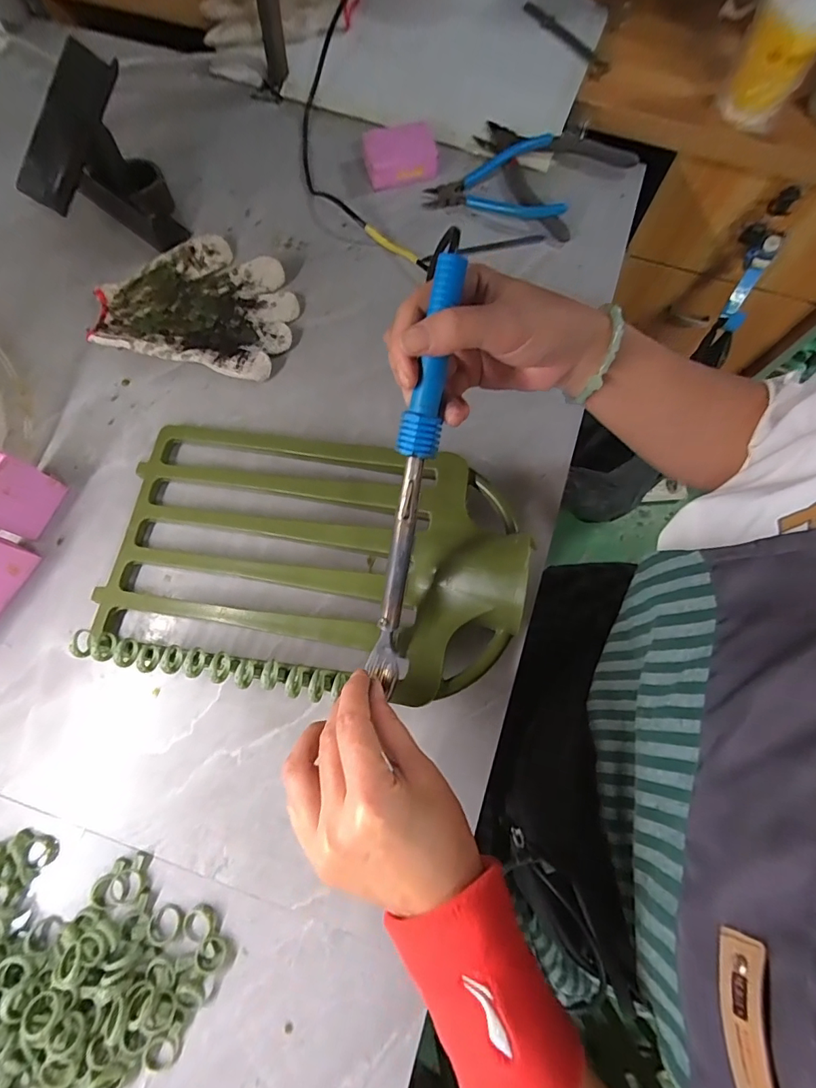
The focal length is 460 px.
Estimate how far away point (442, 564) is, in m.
0.333
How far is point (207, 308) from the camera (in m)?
0.455
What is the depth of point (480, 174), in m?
0.499
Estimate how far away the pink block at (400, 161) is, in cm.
52.0
